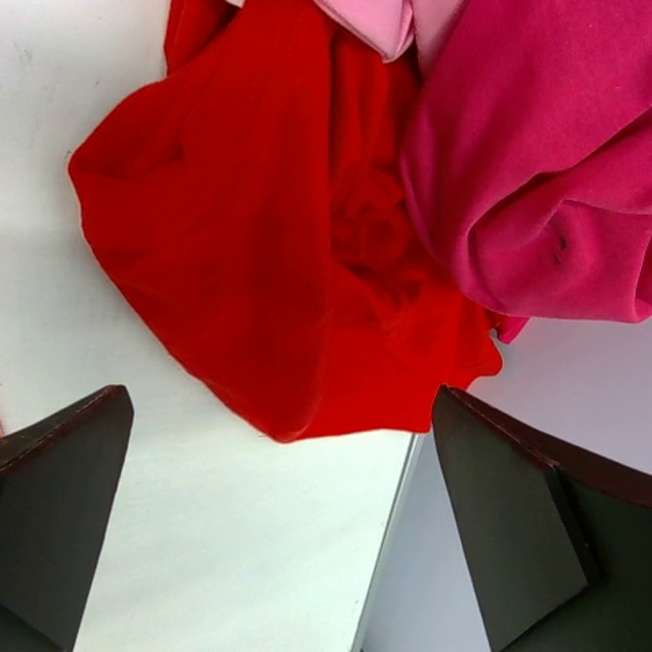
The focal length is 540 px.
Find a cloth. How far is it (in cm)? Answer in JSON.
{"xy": [238, 186], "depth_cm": 17.1}
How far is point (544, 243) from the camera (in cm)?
20.5
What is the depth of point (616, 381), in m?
0.32
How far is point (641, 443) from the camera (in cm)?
30.4
